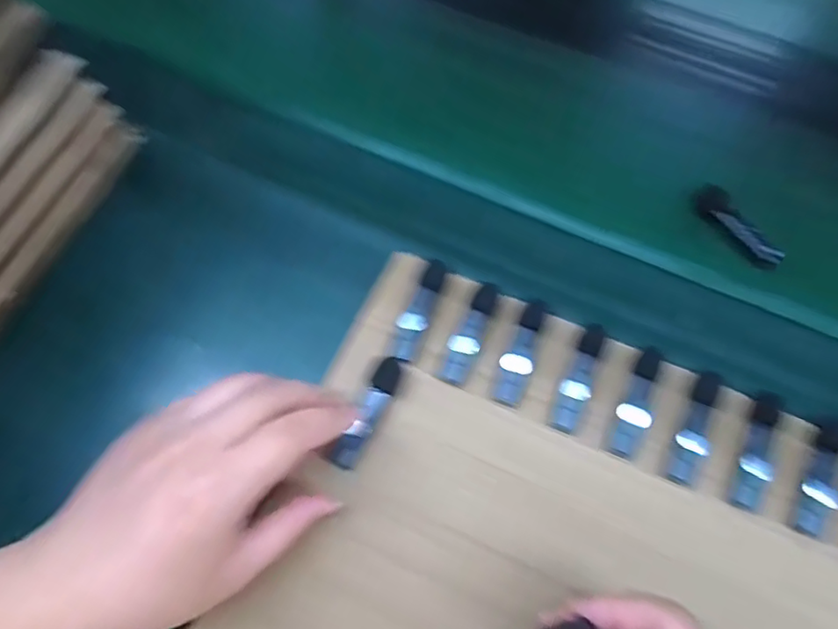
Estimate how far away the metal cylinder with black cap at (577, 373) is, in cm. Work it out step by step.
Edge pixels: (603, 328), (557, 430)
Real span ≈ 6.3 cm
Span in pixels = √((603 − 557)² + (430 − 328)²) = 112 px
Focal length ≈ 590 px
Distance from the camera = focal length × real span / span in pixels = 590 × 6.3 / 112 = 33.2 cm
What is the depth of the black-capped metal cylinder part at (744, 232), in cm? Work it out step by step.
Edge pixels: (698, 189), (776, 267)
Real span ≈ 7.1 cm
Span in pixels = √((776 − 698)² + (267 − 189)²) = 110 px
Distance from the camera = focal length × real span / span in pixels = 590 × 7.1 / 110 = 38.1 cm
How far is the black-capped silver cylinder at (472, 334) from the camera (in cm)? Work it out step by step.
Edge pixels: (493, 283), (445, 382)
Real span ≈ 6.4 cm
Span in pixels = √((493 − 445)² + (382 − 283)²) = 110 px
Distance from the camera = focal length × real span / span in pixels = 590 × 6.4 / 110 = 34.3 cm
